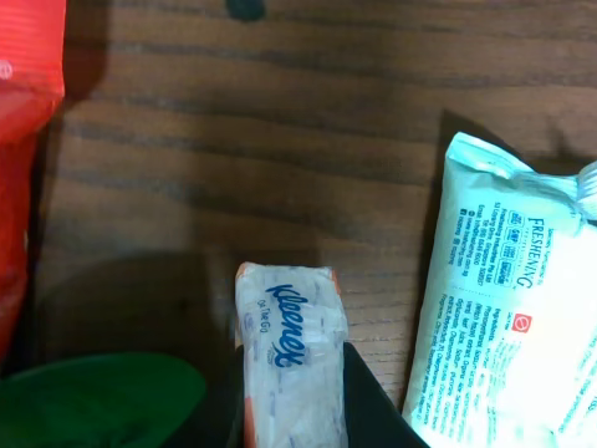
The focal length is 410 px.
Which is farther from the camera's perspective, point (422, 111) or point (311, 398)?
point (422, 111)

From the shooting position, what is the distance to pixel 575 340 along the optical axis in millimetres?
115

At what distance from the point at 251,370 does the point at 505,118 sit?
0.115 metres

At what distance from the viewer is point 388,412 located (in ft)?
0.209

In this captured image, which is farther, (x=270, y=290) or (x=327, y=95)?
(x=327, y=95)

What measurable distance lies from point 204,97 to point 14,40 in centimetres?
4.9

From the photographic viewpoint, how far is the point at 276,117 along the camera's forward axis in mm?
126

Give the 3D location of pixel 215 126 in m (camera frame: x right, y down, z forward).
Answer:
(-0.026, -0.030, 0.124)

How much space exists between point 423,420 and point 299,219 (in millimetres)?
71

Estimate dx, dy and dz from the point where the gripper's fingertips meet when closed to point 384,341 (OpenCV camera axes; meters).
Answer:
(0.033, 0.006, 0.043)

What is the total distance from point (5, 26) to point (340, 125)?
0.091m

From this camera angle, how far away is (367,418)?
62 mm

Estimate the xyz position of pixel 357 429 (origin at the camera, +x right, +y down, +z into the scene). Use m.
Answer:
(0.009, 0.031, 0.060)

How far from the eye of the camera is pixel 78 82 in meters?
0.119

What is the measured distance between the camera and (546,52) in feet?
0.436

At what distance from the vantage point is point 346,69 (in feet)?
0.416

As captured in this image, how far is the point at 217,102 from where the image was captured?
124 mm

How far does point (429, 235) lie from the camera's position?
13.6cm

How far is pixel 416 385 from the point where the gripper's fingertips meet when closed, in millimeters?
51

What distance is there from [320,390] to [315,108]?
0.278ft

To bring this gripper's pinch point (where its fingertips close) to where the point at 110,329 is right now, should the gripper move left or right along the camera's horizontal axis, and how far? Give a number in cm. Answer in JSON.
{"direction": "left", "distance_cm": 5.7}

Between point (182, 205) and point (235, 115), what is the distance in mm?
33

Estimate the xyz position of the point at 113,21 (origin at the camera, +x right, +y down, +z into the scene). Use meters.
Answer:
(-0.055, -0.060, 0.118)

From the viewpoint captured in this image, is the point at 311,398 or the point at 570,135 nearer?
the point at 311,398

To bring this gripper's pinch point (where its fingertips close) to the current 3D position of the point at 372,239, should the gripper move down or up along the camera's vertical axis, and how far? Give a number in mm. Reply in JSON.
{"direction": "up", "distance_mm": 29}
